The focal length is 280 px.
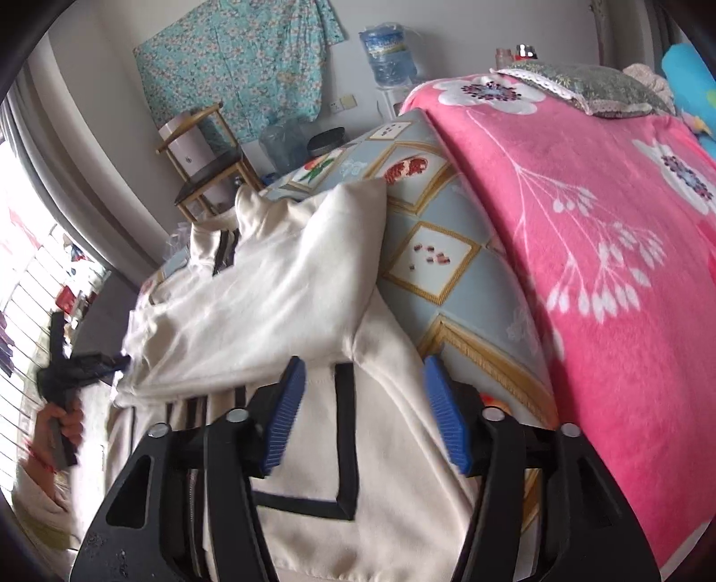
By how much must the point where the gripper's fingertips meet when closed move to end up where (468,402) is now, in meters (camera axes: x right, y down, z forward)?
(0.034, 0.000, -0.045)

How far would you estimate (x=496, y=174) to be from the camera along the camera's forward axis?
0.875ft

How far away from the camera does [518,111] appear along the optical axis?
1.087ft

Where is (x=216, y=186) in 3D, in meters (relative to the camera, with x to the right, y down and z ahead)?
(-0.972, -0.702, 1.512)

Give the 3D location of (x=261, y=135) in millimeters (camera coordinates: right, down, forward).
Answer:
(-637, -969, 1407)

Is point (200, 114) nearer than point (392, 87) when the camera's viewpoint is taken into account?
Yes

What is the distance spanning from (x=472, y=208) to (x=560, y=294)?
0.119m

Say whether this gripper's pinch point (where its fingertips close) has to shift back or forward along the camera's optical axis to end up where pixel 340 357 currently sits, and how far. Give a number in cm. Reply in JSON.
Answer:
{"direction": "forward", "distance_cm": 6.7}

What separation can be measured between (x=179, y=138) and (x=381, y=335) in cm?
181.2

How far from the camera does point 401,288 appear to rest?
224 mm

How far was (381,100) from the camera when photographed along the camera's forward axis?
1400 mm

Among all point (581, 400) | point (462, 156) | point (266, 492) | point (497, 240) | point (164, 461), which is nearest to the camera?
point (164, 461)

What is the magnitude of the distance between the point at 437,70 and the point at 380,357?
1869mm

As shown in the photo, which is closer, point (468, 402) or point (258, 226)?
point (468, 402)

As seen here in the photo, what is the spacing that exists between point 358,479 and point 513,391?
11.6 cm

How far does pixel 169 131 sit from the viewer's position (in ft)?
3.814

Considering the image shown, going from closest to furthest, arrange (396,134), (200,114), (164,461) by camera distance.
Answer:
(164,461) < (396,134) < (200,114)

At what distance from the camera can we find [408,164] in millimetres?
319

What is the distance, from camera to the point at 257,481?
17.2 centimetres

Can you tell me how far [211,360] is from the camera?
0.239 meters

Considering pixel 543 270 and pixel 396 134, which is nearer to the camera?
pixel 543 270

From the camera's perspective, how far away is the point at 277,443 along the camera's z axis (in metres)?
0.074

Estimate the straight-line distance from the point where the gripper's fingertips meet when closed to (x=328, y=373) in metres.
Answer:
0.090

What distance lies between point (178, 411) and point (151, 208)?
1.584 m

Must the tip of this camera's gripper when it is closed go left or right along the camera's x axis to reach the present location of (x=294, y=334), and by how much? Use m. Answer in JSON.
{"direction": "left", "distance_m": 0.058}

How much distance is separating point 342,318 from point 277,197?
0.342 m

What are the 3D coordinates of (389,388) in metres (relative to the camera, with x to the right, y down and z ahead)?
(0.016, 0.063, 0.175)
